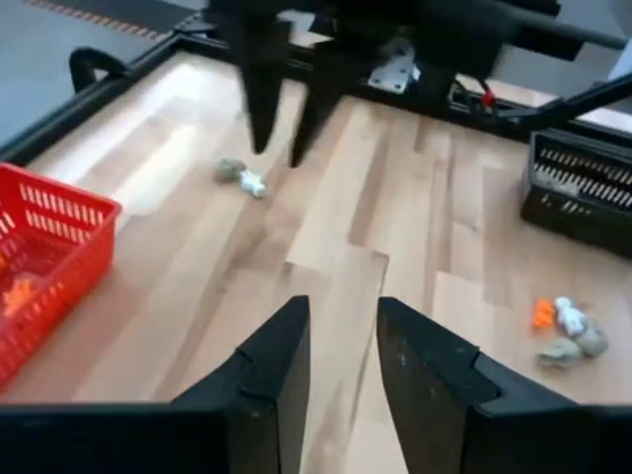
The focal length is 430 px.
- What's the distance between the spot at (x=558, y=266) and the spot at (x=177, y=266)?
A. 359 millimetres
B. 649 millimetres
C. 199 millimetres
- A
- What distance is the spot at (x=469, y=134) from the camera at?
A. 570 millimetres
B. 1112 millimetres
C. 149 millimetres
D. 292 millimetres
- A
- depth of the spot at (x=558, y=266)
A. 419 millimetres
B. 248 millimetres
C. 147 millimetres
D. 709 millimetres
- A
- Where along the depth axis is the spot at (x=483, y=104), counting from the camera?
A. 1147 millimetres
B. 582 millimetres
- B
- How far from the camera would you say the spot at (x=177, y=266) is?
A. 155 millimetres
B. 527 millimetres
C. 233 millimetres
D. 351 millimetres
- D
